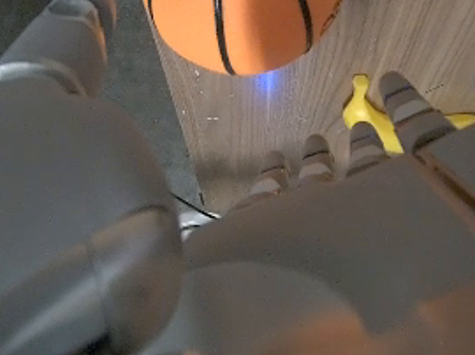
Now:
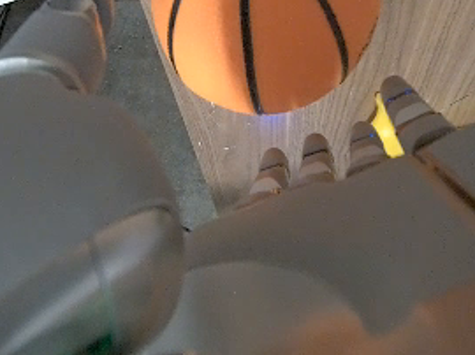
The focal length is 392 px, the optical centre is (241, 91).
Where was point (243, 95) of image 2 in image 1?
[215, 53]
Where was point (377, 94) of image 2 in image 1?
[355, 76]
